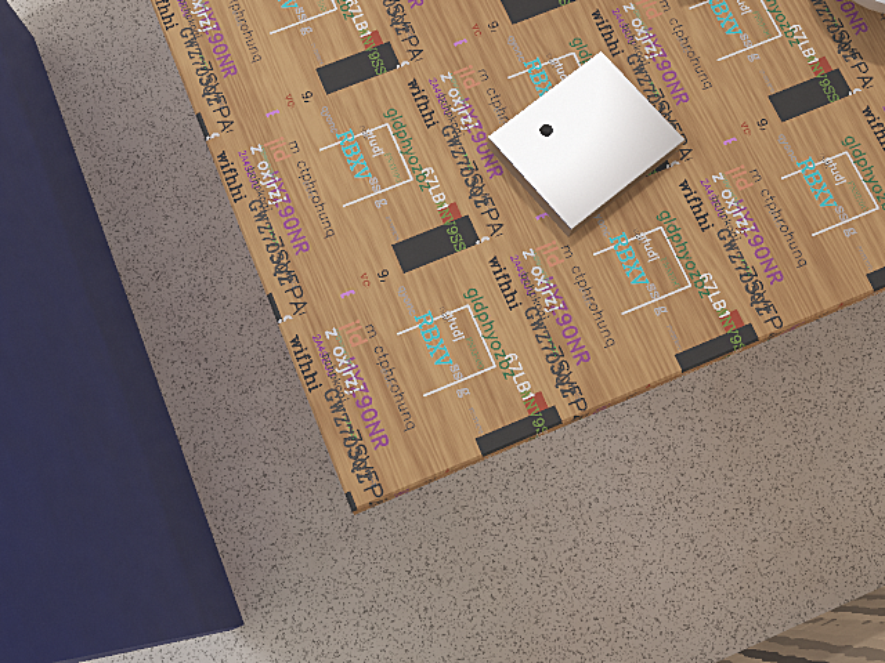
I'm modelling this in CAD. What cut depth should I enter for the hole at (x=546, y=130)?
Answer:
around 1.3 cm
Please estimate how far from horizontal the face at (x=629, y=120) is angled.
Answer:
around 0 degrees
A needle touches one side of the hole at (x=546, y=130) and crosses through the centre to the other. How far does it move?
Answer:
around 1.0 cm
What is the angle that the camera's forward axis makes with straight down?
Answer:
around 14 degrees
